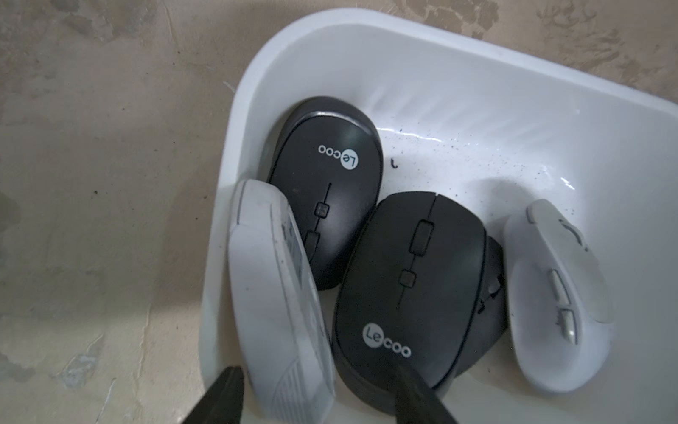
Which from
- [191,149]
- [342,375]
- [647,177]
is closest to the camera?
[342,375]

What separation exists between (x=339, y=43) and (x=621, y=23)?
24.8 cm

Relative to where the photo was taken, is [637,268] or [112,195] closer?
[112,195]

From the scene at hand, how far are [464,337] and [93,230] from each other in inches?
7.09

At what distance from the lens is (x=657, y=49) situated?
238 mm

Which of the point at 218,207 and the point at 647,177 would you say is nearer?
the point at 218,207

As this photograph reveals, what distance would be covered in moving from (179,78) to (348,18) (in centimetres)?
9.7

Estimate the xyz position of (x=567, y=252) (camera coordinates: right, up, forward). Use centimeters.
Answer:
(12.0, -2.0, 15.7)

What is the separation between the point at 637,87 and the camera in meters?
0.23

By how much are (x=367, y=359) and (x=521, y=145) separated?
159 millimetres

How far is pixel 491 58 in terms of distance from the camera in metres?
0.12

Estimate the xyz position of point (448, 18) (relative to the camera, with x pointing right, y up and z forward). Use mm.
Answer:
(70, 117, 192)

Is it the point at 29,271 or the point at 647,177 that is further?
the point at 647,177

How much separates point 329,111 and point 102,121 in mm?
114

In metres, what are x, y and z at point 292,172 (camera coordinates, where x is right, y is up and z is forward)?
(-0.022, 0.017, 0.131)

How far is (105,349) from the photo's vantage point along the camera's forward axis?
0.13 meters

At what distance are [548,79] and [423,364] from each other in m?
0.13

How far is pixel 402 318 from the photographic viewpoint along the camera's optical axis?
12.1 centimetres

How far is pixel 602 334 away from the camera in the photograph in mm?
148

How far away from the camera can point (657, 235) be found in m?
0.18

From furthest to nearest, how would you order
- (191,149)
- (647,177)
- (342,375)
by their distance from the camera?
1. (647,177)
2. (191,149)
3. (342,375)

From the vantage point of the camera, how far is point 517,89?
0.14 metres

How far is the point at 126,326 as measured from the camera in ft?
0.45
